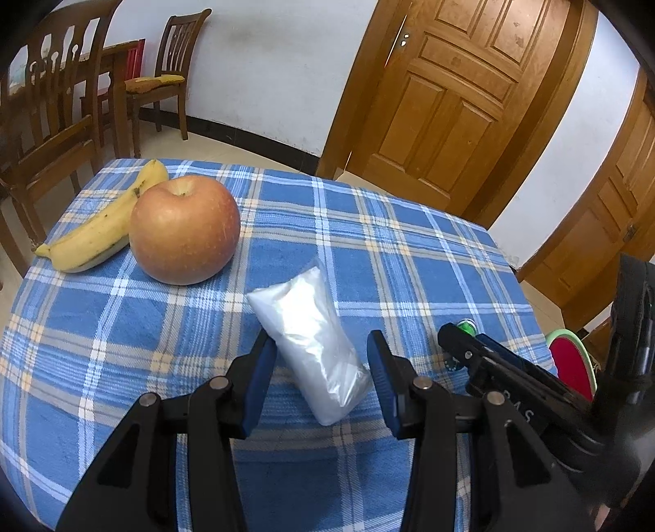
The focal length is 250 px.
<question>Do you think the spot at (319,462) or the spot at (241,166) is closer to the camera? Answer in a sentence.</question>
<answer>The spot at (319,462) is nearer.</answer>
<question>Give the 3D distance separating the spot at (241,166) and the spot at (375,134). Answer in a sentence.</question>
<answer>I get 129.0 centimetres.</answer>
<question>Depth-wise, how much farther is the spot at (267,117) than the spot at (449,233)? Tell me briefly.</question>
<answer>90.9 centimetres more distance.</answer>
